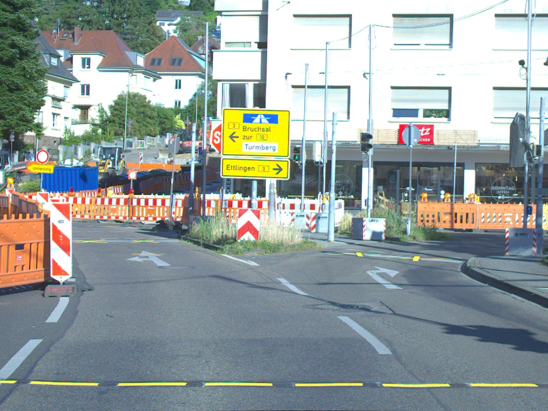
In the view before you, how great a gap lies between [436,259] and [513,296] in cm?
866

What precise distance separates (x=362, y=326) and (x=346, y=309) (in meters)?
2.01

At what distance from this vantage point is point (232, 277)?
19.7 metres

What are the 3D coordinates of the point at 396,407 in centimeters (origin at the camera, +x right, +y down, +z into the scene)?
(86, 141, 820)

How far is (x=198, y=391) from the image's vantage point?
28.8ft

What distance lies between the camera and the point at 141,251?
2612 cm

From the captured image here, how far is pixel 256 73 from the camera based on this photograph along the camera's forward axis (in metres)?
50.6

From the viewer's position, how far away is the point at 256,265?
22356mm

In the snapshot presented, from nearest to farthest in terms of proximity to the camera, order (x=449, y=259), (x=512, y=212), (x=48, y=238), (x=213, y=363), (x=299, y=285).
1. (x=213, y=363)
2. (x=48, y=238)
3. (x=299, y=285)
4. (x=449, y=259)
5. (x=512, y=212)

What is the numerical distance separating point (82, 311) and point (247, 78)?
37.2m

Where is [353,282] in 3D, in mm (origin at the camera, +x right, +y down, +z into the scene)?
(1305, 1262, 19292)

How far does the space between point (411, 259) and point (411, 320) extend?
12.0 m

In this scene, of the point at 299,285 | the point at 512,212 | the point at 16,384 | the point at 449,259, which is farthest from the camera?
the point at 512,212

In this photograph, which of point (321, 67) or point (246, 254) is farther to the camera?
point (321, 67)

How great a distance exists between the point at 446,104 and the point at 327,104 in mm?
4975

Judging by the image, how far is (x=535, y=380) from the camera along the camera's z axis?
944 centimetres

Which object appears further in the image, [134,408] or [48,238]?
[48,238]

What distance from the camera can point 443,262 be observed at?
972 inches

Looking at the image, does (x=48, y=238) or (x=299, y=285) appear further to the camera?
(x=299, y=285)

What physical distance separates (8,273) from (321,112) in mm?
34735

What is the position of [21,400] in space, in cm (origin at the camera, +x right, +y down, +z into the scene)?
(-180, 138, 838)

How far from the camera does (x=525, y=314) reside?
14596mm

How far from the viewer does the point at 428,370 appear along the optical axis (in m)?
10.0
